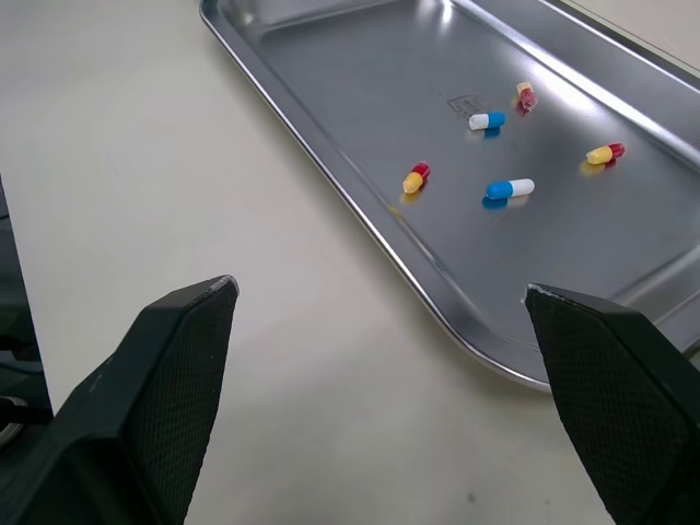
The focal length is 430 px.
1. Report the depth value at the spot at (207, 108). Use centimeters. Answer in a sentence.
The spot at (207, 108) appears at a camera distance of 22.2cm.
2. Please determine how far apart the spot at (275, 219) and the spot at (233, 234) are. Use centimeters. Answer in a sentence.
Taking depth into account, the spot at (275, 219) and the spot at (233, 234) are 1.9cm apart.
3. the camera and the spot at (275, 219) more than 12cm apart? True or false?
True
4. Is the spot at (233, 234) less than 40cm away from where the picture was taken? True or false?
True
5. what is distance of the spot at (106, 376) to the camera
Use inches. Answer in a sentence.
The spot at (106, 376) lies at roughly 2.4in from the camera.
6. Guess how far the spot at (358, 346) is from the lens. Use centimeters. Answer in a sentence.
The estimated depth of the spot at (358, 346) from the camera is 15.1cm.
